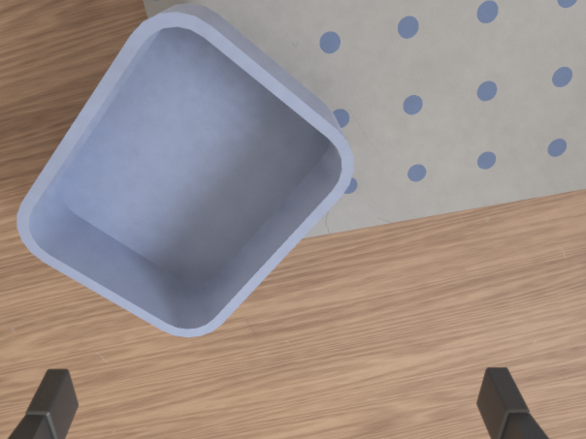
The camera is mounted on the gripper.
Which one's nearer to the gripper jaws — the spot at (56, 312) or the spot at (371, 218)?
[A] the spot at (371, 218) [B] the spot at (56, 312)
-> [A]
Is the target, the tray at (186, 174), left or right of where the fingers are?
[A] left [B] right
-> [A]
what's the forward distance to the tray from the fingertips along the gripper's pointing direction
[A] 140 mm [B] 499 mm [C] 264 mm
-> [A]
